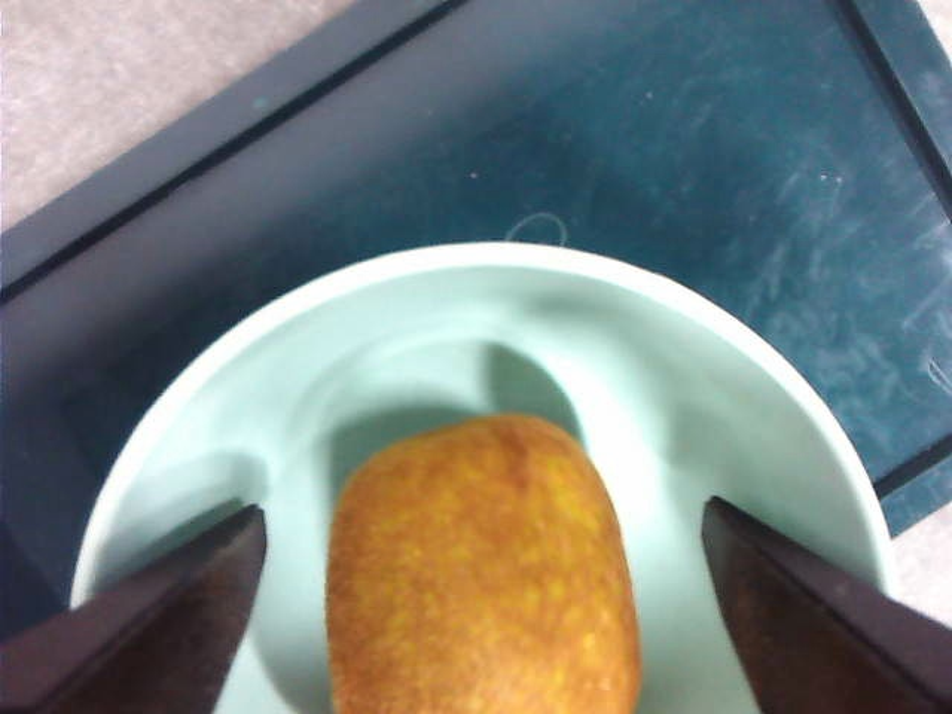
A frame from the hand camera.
What 3D move, in the hand's own frame, puts the fingertips on the yellow-brown fruit seen at (485, 573)? Answer in cm. Leave out the unit. Positive means right and up and forward.
Answer:
[-0.1, 0.0, -1.5]
